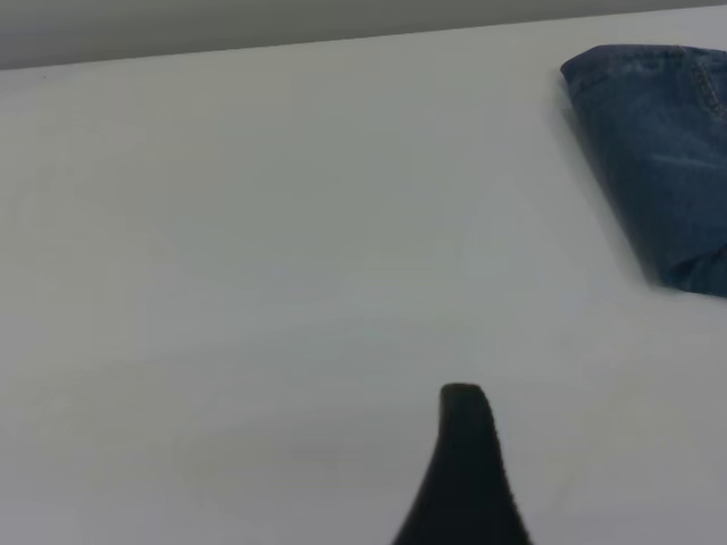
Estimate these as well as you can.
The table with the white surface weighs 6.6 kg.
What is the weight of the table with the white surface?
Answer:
The table weighs 6.6 kg.
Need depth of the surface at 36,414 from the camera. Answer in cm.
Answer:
~46.6 cm
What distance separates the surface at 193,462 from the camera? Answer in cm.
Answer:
~44.7 cm
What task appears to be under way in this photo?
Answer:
Possibly folding or handling clothing.
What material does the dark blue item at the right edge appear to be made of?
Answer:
The dark blue item appears to be made of denim.
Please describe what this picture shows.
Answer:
The picture shows a mostly empty white surface with a dark blue denim item, apparently folded, partly visible at the right edge and a black gripper finger at the bottom.
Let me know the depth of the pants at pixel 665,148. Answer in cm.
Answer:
~57.3 cm
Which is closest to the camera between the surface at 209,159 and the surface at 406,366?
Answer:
the surface at 406,366
